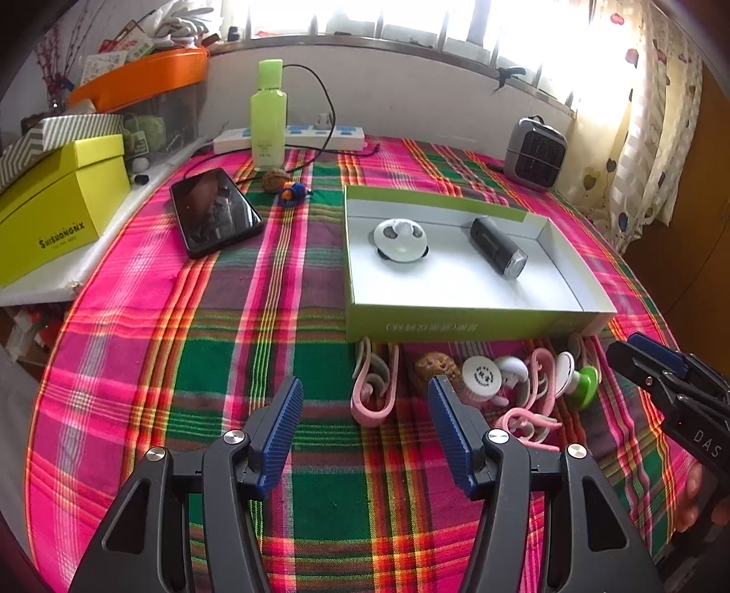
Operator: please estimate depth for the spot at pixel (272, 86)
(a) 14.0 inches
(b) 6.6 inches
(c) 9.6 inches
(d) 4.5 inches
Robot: c
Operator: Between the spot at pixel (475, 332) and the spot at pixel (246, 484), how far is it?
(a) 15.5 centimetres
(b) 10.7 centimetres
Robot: a
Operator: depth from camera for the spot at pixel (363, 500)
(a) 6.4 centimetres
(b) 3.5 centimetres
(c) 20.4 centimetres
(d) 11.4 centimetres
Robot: d
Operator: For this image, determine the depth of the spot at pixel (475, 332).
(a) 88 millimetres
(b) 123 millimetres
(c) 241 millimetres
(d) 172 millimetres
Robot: d
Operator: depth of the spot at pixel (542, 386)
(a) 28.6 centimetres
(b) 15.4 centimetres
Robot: b
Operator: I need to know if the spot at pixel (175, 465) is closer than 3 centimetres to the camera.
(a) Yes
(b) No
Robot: b
